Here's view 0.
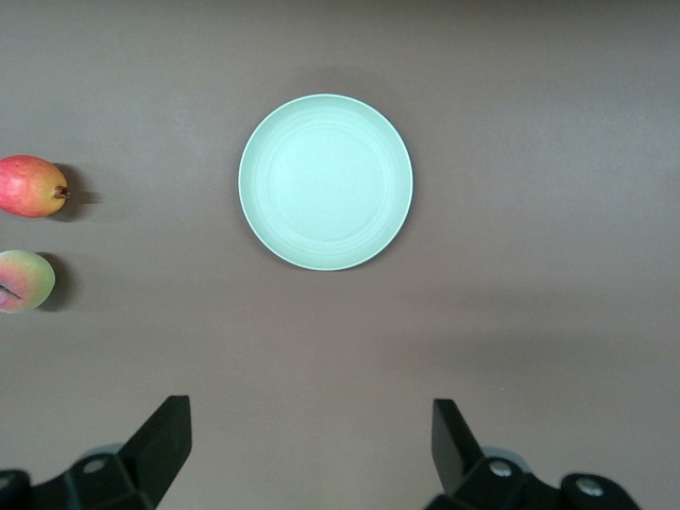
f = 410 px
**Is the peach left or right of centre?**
Left

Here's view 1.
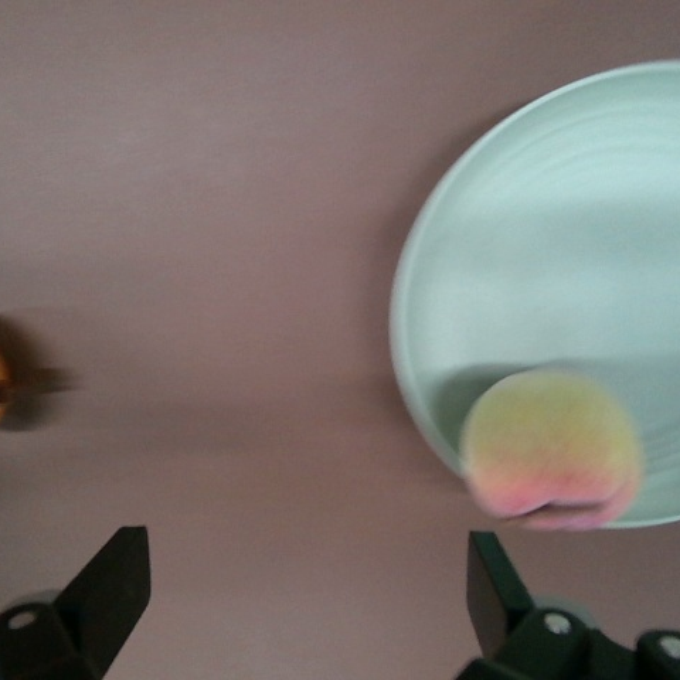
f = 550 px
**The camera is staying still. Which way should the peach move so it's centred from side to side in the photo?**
Left

